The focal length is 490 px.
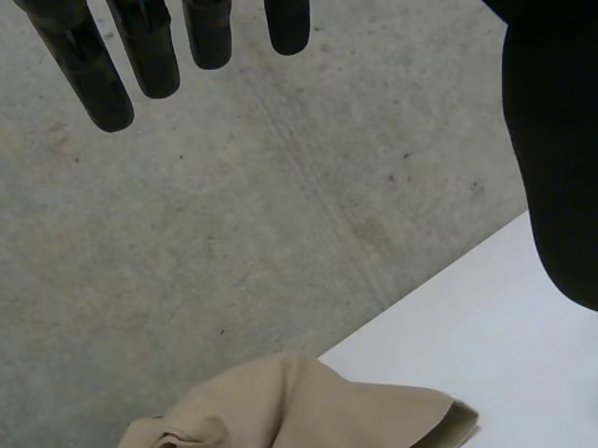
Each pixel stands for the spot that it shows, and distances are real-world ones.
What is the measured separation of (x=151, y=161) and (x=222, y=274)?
0.168 meters

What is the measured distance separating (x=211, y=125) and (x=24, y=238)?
262mm

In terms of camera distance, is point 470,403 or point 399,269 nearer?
point 470,403

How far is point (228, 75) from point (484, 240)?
0.434 meters

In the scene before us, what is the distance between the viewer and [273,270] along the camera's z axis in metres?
0.645

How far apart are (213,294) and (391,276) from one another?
0.812 feet

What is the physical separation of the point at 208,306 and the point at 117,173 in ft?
0.656

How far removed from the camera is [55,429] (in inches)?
22.57

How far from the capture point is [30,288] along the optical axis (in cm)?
57.5

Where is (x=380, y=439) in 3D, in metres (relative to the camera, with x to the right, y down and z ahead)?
(0.054, 0.144, 0.320)

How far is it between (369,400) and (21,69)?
54.2cm

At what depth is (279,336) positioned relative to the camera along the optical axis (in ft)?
2.110

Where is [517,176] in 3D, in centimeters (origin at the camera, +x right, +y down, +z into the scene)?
(33.4, -7.3, 74.2)

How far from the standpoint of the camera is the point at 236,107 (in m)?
0.644

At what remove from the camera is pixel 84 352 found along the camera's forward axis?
0.585 m

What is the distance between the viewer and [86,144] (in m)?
0.598

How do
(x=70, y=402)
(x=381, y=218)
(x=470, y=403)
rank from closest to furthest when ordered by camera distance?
(x=470, y=403), (x=70, y=402), (x=381, y=218)

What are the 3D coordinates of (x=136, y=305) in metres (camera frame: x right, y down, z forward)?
(-0.200, 0.101, 0.602)

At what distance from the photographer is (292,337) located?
2.122ft

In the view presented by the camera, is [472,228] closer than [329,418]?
No

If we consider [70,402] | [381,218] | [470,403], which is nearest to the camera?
[470,403]

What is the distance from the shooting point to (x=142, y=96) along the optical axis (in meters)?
0.616

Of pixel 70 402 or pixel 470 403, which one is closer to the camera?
pixel 470 403
